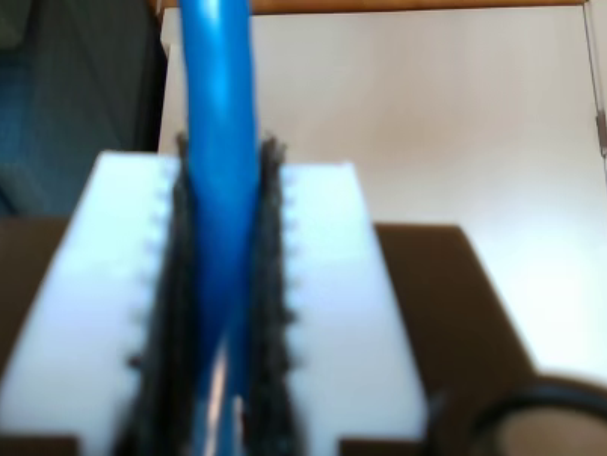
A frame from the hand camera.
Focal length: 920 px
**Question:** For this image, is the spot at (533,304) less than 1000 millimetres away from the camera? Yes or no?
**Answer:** No

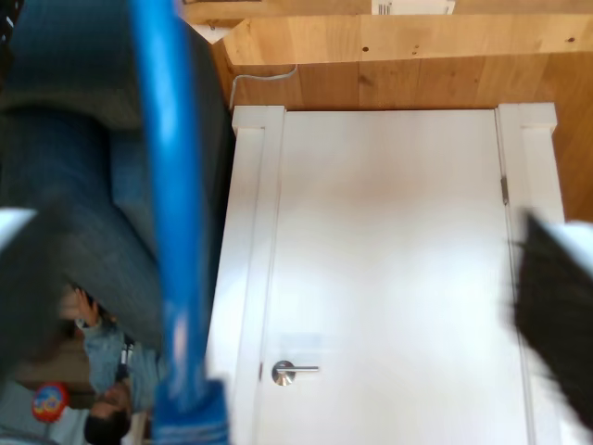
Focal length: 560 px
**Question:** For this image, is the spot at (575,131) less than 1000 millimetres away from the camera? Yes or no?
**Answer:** No

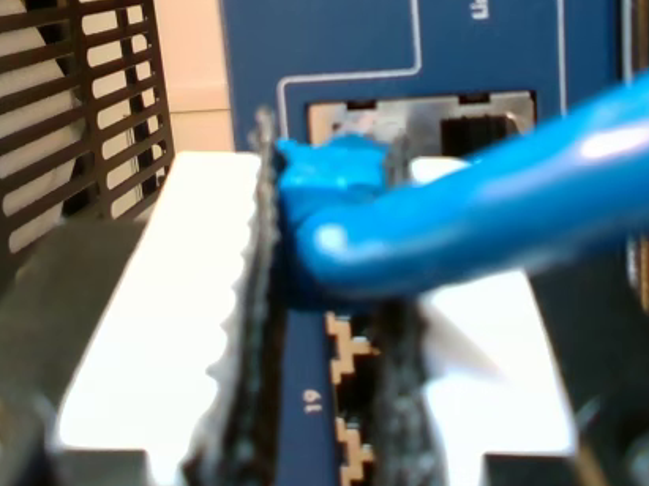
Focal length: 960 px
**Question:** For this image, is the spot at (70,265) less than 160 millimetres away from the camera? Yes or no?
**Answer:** Yes

